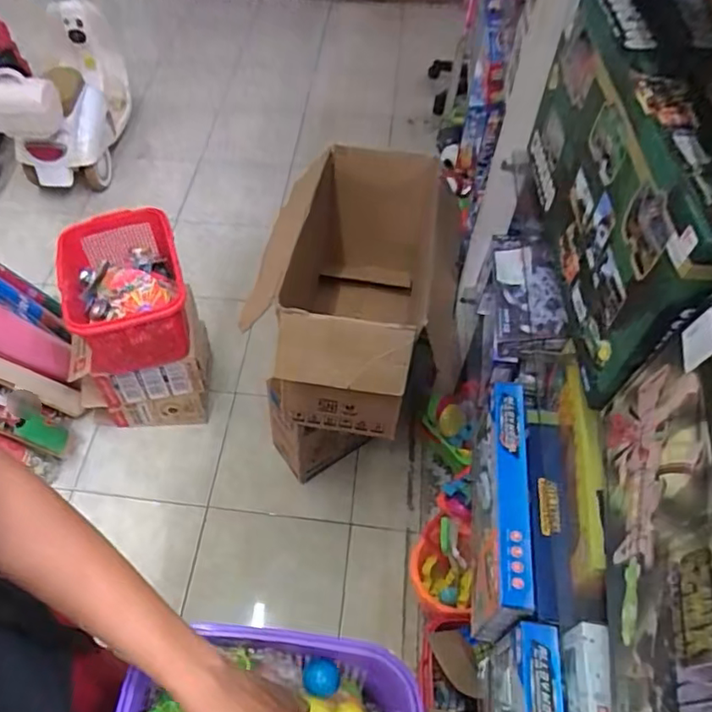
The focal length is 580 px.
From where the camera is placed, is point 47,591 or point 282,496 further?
point 282,496

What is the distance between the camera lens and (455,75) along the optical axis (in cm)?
240.6

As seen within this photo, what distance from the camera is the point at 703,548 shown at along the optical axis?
1.542 feet

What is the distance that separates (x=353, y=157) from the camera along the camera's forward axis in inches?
63.66

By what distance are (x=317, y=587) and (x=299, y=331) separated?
0.770m

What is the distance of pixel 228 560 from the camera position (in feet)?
4.984

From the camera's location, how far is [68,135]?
214.7cm

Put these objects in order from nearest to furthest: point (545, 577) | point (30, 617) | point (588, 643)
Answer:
point (30, 617) < point (588, 643) < point (545, 577)

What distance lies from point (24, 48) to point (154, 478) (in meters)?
1.939

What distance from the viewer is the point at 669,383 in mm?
596

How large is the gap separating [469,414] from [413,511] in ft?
1.067

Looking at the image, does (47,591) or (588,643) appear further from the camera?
(588,643)

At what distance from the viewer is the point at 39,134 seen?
200.5cm

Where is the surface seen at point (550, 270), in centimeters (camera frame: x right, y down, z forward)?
(32.1, -13.5, 106.0)

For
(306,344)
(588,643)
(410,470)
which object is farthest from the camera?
(410,470)

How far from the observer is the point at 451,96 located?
2533mm

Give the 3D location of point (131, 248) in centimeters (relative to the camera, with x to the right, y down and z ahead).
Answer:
(-57.8, -26.7, 147.2)

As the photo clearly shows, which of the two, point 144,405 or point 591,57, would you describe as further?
point 144,405

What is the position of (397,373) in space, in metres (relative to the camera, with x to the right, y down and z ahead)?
(0.071, 0.040, 1.109)

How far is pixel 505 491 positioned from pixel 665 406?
0.282 m

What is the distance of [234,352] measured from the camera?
6.717ft

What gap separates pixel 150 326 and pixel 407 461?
0.803m

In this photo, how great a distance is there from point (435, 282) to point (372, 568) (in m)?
0.751
